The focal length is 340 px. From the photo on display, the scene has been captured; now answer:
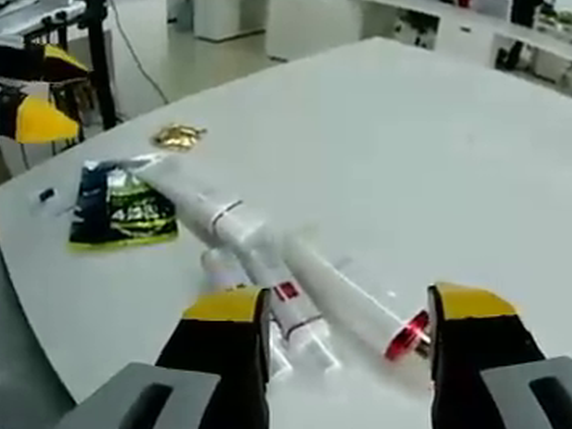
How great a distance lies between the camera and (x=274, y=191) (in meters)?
0.38

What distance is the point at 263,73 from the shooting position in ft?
2.21

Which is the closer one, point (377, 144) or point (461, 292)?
point (461, 292)

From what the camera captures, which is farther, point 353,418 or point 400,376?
point 400,376

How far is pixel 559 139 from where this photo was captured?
0.50 meters

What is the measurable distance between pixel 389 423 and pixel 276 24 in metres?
3.16

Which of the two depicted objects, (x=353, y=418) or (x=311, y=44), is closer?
(x=353, y=418)

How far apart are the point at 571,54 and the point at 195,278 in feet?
8.84

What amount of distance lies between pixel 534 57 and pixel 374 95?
437.7cm

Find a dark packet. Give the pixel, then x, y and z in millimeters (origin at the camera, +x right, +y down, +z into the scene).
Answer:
[118, 207], at (-184, 1, 342)

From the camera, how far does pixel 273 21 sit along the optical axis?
2751 millimetres

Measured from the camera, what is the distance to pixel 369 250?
316 millimetres

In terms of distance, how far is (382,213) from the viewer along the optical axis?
0.35m

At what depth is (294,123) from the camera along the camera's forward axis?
506 mm

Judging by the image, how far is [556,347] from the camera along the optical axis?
212 millimetres

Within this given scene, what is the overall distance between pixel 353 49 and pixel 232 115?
1.734 feet

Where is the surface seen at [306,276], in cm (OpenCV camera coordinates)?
(1.5, 4.7, 25.6)

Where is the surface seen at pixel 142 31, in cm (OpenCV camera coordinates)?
(-93.1, -103.7, 173.3)
